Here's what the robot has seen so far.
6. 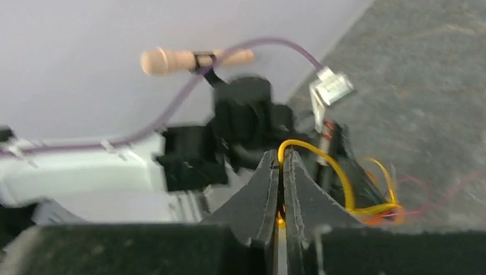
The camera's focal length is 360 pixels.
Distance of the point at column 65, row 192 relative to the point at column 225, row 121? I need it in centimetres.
approximately 20 centimeters
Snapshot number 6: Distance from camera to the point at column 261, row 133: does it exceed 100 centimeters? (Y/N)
N
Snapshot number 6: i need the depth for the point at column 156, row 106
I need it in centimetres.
approximately 83 centimeters
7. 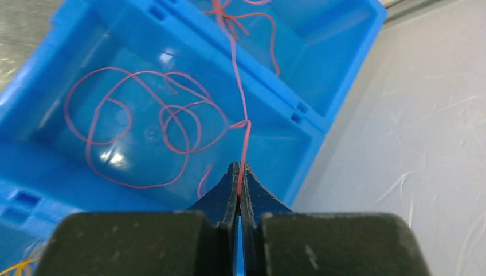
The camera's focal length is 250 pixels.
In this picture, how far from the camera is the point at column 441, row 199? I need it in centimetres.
approximately 20 centimeters
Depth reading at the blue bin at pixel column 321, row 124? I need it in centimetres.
approximately 23 centimeters
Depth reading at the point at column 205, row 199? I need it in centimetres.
approximately 9 centimeters
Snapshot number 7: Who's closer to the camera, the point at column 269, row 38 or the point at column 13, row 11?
the point at column 13, row 11
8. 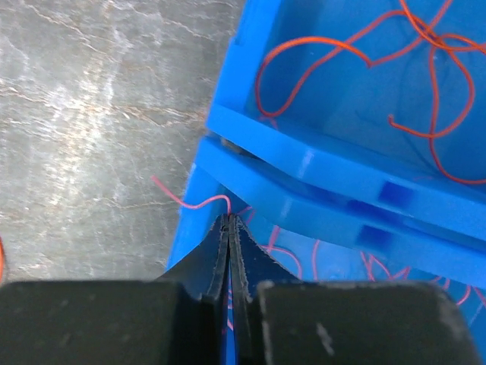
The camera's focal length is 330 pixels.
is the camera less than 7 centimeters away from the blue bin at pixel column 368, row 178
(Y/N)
N
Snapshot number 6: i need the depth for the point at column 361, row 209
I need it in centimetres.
approximately 42 centimeters
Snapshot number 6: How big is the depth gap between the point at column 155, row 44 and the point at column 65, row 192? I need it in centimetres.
approximately 32 centimeters
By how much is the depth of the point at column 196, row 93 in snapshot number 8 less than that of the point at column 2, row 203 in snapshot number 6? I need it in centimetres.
24 centimeters
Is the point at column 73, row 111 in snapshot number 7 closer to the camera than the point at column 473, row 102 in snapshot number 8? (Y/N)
N
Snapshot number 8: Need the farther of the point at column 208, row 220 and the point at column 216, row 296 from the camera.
the point at column 208, row 220
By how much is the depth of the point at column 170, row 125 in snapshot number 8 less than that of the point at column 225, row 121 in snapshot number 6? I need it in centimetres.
21 centimeters
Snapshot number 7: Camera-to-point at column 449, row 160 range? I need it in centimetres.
approximately 22 centimeters
